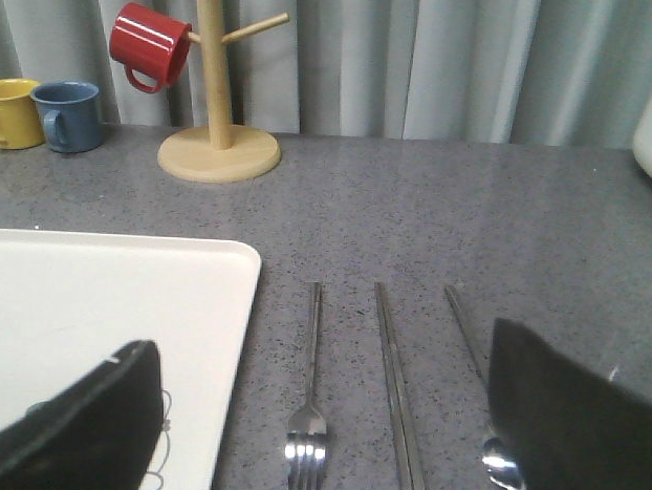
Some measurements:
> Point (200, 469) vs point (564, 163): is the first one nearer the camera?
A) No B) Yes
B) Yes
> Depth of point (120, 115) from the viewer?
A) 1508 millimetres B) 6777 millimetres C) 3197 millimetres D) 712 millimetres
D) 712 millimetres
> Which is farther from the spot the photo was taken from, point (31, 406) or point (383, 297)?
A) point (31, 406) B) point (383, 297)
B) point (383, 297)
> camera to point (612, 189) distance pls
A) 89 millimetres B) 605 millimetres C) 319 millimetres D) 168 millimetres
B) 605 millimetres
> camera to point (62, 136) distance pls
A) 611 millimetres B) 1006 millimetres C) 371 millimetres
A) 611 millimetres
